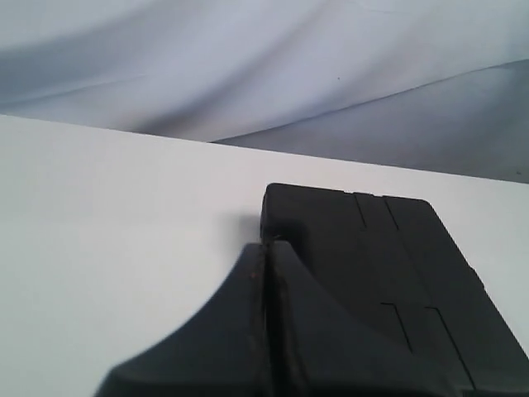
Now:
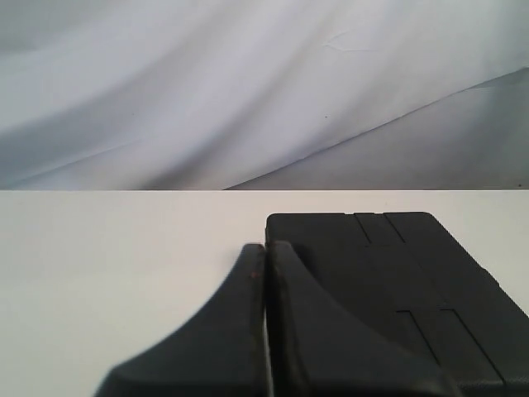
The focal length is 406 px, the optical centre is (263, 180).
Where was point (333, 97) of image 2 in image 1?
[349, 59]
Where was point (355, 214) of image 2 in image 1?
[355, 194]
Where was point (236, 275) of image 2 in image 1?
on the gripper
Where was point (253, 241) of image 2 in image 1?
[249, 205]
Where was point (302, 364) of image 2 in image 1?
on the gripper
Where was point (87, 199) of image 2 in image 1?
[85, 137]
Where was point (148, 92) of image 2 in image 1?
[156, 27]
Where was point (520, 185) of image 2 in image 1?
[517, 172]
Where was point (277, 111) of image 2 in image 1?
[288, 66]
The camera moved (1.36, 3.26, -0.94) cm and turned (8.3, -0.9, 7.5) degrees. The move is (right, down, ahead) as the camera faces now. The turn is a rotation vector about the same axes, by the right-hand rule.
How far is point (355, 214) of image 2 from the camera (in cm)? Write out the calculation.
In image 1: (355, 194)
Lens distortion: small
Without the rotation = (355, 194) rotated by (-8.3, 0.9, -7.5) degrees = (368, 241)
Disparity in y = 241 - 214 = 27 px
Pixels from centre = 241 - 180 = 61 px
Depth = (focal length * move down - pixels from centre * move ahead) / disparity = (406 * 3.26 - 61 * (-0.94)) / 27 = (1323.56 - (-57.34)) / 27 = 1380.9 / 27 = 51.1 cm
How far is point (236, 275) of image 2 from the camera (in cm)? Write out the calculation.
In image 1: it moves with the camera, so can't triangulate
Depth by eye: about 9.5 cm
